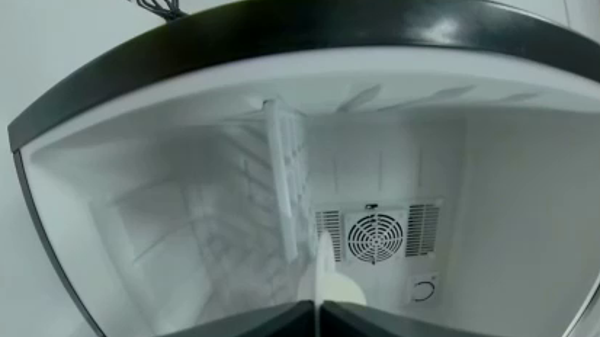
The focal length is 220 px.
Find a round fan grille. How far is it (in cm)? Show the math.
Location: (375, 236)
Edges: (353, 255), (398, 219)
Span in pixels = √((398 - 353)² + (255 - 219)²) = 58 px
Actual span ≈ 8.1 cm
Distance = focal length · actual span / span in pixels = 220 · 8.1 / 58 = 30.7 cm
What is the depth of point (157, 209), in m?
0.206
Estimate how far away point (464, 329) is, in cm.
26.6
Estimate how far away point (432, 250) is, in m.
0.315
